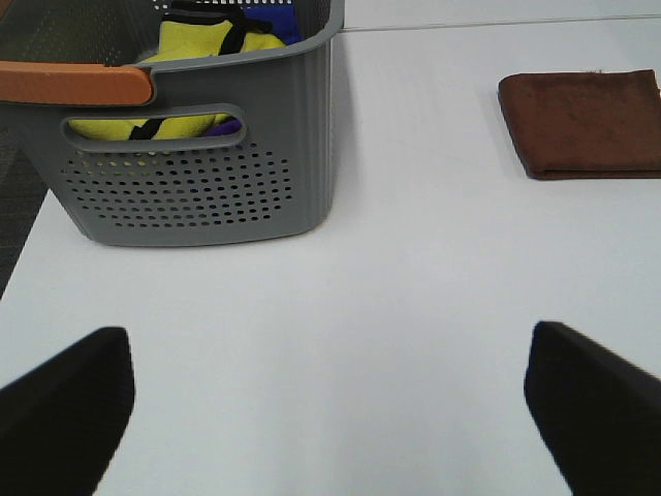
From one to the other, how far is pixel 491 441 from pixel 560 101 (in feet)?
1.105

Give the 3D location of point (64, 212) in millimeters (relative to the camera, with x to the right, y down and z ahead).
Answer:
(-234, -12, 456)

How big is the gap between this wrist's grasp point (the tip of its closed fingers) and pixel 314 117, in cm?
23.1

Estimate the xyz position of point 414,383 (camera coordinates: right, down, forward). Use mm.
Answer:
(58, 106, 343)

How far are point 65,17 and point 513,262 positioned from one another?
0.426 metres

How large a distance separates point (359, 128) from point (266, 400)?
0.916 ft

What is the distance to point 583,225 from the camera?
1.382 ft

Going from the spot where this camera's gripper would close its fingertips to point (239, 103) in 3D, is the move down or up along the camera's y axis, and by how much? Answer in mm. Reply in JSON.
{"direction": "up", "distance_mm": 104}

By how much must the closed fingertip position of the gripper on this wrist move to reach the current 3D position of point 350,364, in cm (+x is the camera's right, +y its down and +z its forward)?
(1.5, 6.4, 23.3)

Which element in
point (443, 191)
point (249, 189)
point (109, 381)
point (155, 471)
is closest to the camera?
point (109, 381)

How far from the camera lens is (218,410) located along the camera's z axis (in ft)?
1.107

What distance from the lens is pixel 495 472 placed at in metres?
0.307

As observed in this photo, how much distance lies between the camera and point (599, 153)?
1.509 feet

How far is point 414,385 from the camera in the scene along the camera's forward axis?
1.124ft

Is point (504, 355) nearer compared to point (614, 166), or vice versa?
point (504, 355)

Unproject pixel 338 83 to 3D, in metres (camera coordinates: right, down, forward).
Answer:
(0.010, -0.154, 0.552)

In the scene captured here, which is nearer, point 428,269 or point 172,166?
point 172,166

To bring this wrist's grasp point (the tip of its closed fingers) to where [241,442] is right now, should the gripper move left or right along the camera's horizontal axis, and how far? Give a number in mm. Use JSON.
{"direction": "left", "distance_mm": 55}

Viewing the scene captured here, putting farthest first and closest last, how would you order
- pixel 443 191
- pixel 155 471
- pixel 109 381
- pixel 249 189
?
pixel 443 191 → pixel 249 189 → pixel 155 471 → pixel 109 381

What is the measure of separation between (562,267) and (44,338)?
391 mm

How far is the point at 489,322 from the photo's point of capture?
1.210ft

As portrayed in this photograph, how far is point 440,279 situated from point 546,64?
0.310 meters

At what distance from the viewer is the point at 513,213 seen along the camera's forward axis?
43.2 cm

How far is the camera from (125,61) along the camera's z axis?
55.7 cm

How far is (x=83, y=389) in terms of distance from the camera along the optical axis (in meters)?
0.097

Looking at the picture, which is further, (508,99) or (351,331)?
(508,99)

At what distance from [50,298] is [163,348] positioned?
10.7 cm
